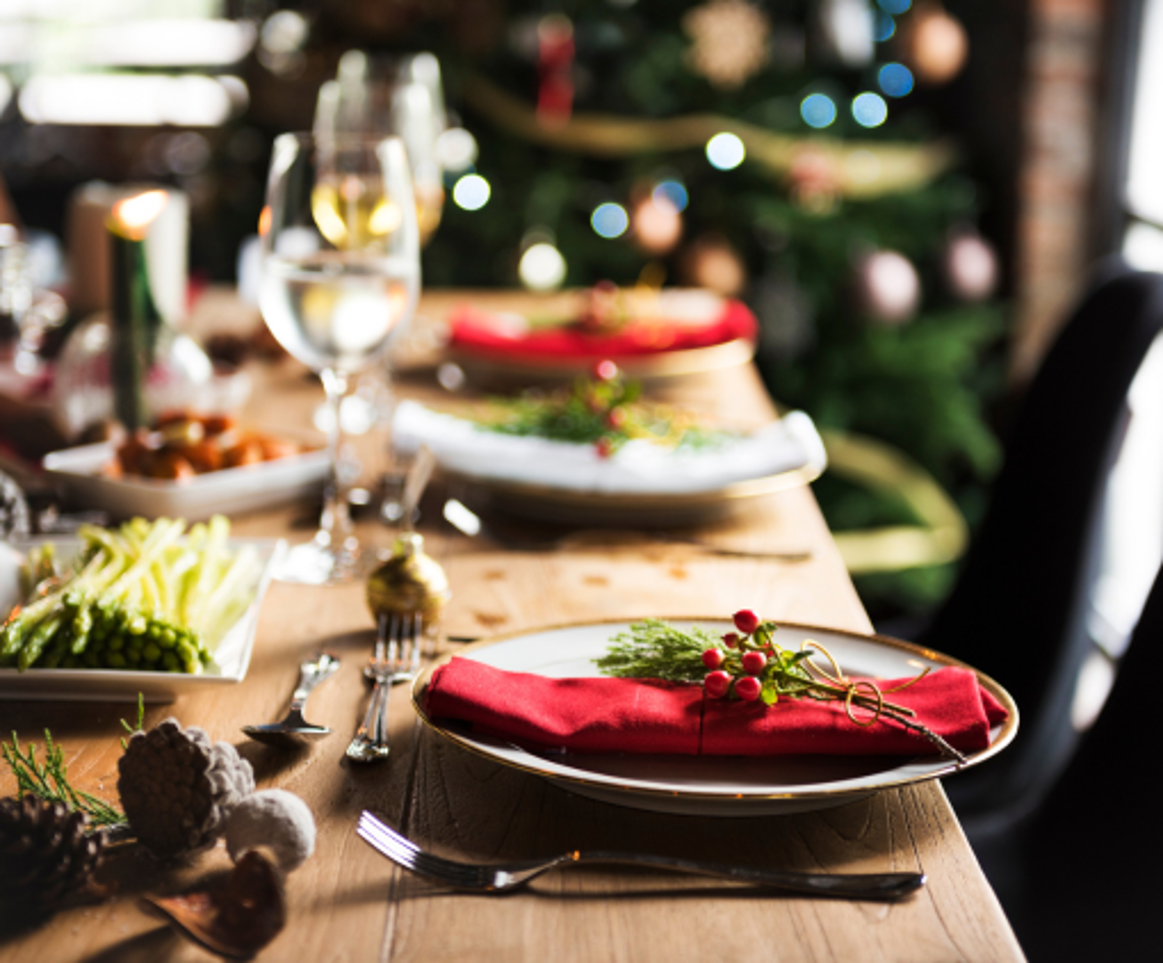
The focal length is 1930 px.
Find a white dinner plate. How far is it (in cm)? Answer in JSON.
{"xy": [710, 770], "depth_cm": 77.8}
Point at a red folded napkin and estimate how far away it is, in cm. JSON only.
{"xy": [701, 717], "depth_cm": 78.8}
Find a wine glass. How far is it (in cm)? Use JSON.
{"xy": [338, 290], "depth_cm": 107.1}
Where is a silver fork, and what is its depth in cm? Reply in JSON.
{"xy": [719, 870], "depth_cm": 72.8}
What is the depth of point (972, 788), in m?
1.411
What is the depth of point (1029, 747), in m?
1.430
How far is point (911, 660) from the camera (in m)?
0.873
